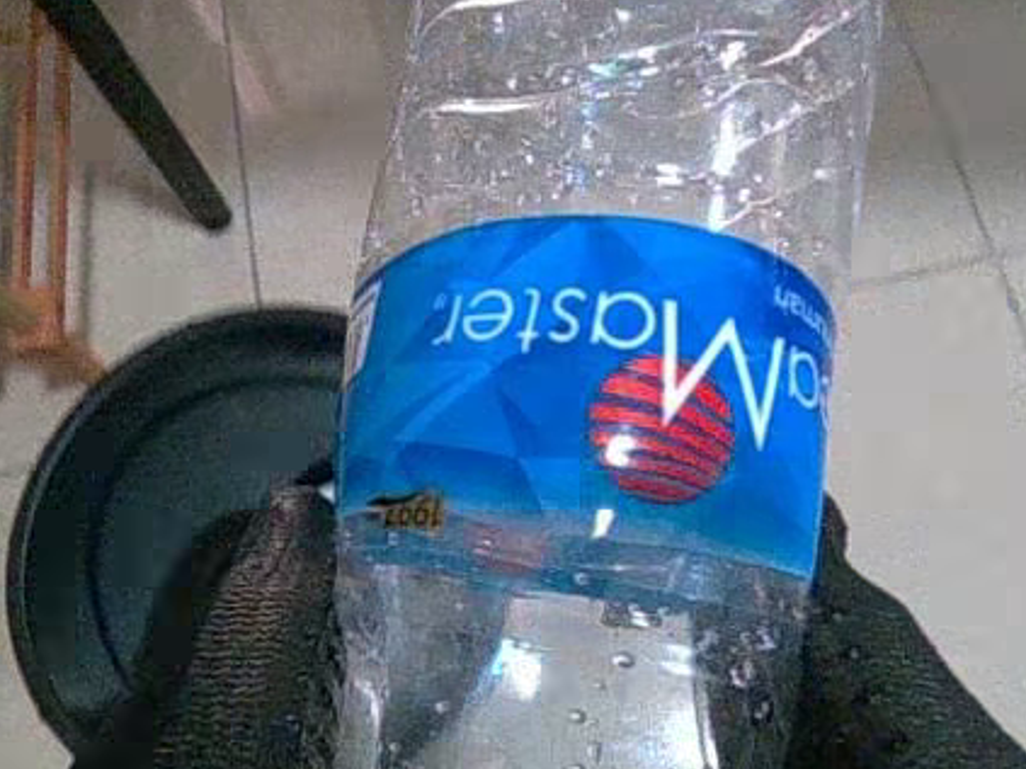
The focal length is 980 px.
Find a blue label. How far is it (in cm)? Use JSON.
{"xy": [612, 379], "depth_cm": 6.9}
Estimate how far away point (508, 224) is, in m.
0.076
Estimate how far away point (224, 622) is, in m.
0.068
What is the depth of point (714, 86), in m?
0.083
